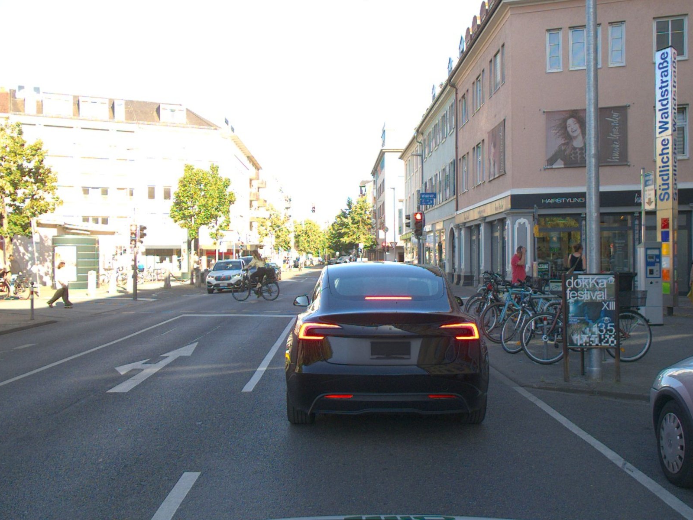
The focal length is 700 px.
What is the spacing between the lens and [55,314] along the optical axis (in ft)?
70.1

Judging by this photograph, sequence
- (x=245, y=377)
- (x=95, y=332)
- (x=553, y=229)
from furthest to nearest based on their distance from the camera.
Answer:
1. (x=553, y=229)
2. (x=95, y=332)
3. (x=245, y=377)

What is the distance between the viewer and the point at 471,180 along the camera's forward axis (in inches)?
1406

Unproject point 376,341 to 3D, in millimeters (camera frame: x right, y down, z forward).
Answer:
(245, 638, 5744)

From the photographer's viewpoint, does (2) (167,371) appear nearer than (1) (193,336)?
Yes

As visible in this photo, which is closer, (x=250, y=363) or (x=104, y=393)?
(x=104, y=393)

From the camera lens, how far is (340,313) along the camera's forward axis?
580 centimetres

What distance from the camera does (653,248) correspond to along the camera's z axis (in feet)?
47.8

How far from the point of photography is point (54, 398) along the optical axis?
795cm

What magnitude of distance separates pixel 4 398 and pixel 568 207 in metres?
22.5

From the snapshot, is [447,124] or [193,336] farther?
[447,124]

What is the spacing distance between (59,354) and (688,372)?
10147 mm

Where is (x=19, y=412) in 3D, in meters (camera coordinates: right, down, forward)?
(-3.31, 1.47, 7.18)

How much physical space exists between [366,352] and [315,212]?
194 ft

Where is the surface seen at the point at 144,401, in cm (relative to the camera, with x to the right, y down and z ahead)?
(-216, 144, 754)

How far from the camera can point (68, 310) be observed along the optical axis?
2351 centimetres

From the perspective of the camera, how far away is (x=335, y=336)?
572 centimetres

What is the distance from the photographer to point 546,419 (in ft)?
21.7

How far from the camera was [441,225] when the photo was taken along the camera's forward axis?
45.8 meters

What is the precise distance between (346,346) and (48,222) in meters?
40.5

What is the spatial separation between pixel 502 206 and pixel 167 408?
76.7ft

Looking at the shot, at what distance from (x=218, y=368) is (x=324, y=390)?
4.59m

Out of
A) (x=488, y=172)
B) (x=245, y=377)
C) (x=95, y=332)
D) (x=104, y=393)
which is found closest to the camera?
(x=104, y=393)
